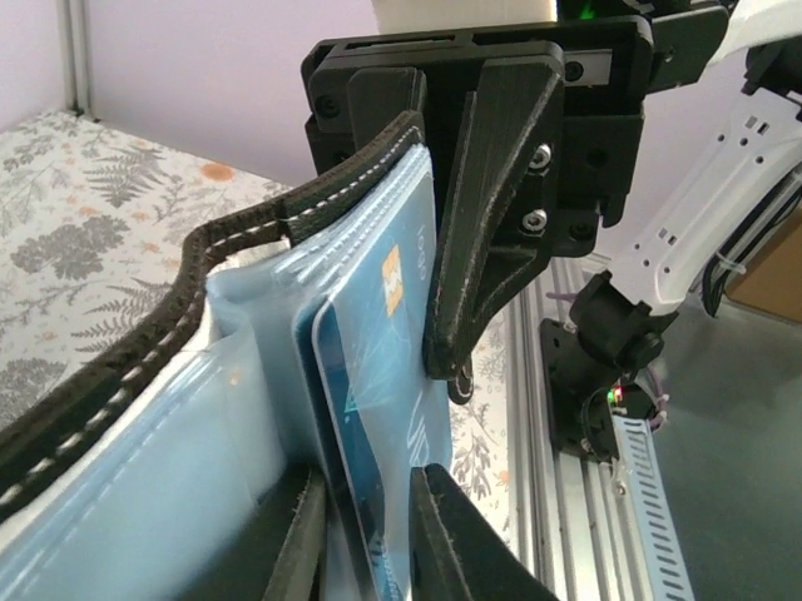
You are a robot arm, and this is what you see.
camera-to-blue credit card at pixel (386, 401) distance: 10 centimetres.
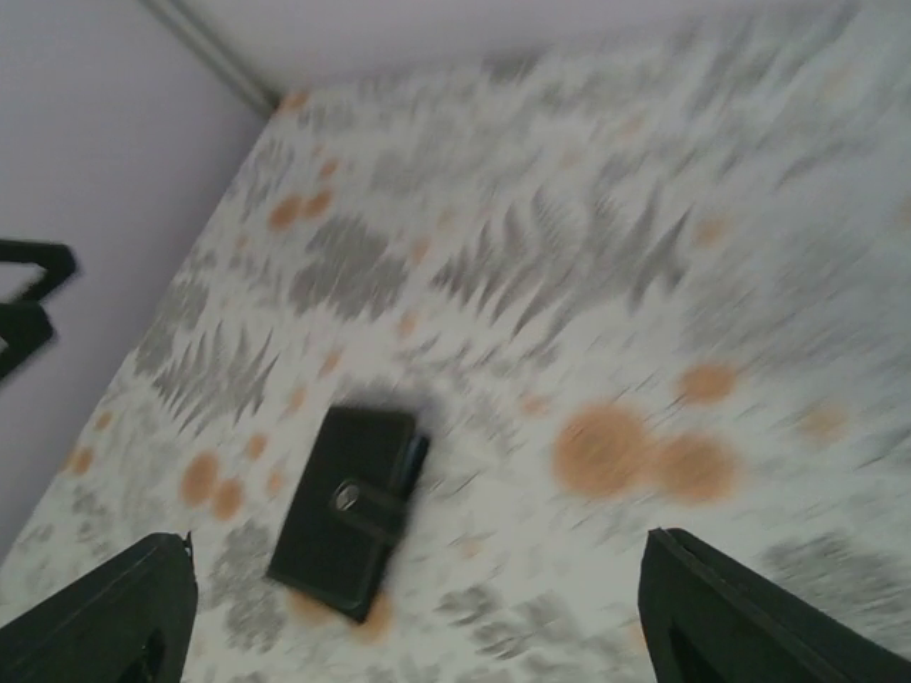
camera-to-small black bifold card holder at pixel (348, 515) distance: 32 centimetres.
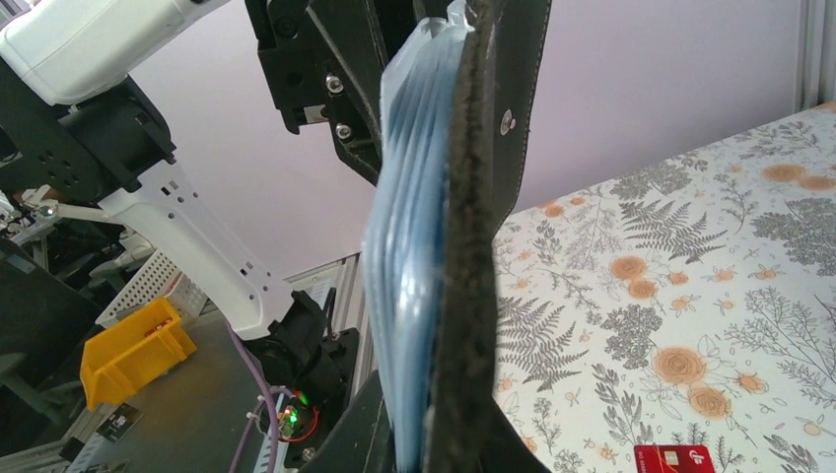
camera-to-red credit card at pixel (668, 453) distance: 34 centimetres.
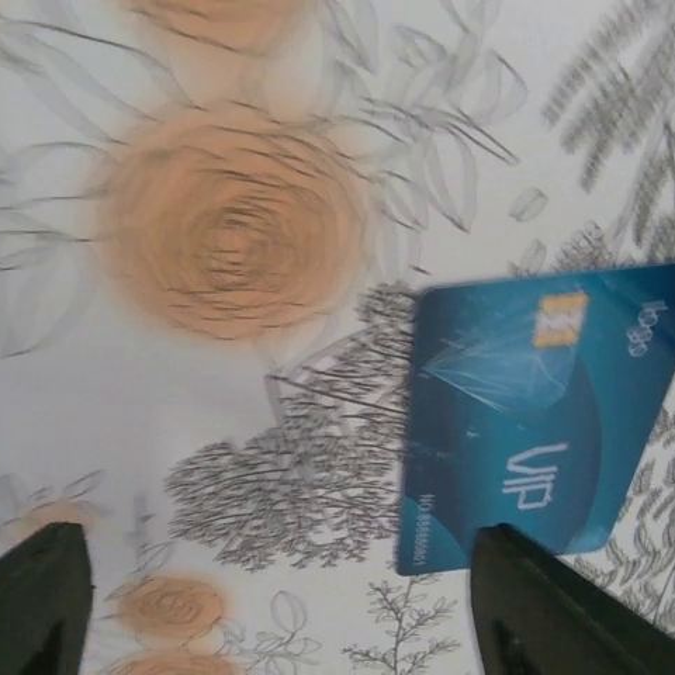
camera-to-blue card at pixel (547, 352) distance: 11 centimetres.
